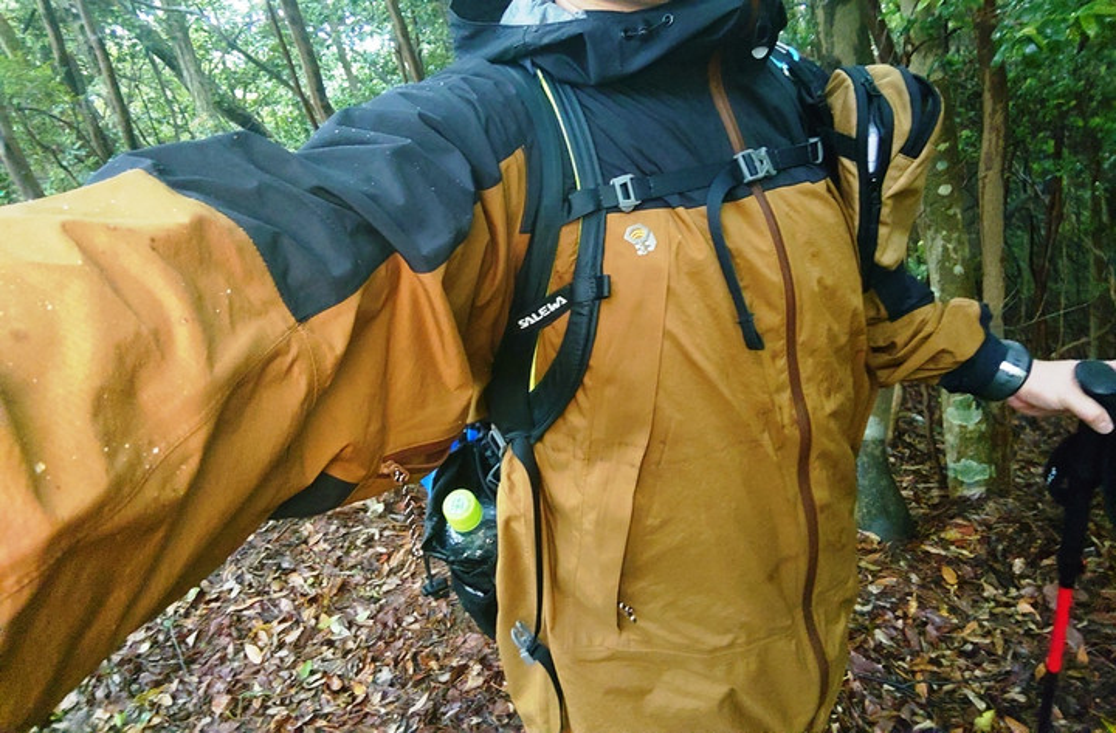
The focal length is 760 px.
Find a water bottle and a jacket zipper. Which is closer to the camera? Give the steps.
Water bottle: at (468, 526), depth ~ 82.1 cm
Jacket zipper: at (794, 389), depth ~ 70.6 cm
Compare the depths: 70.6 < 82.1
Closer: jacket zipper
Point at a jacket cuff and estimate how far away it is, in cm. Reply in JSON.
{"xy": [991, 368], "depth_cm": 81.6}
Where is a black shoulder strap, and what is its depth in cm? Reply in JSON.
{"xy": [541, 309], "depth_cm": 64.2}
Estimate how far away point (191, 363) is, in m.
0.439
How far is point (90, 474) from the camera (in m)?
0.405
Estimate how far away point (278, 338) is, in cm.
47.3
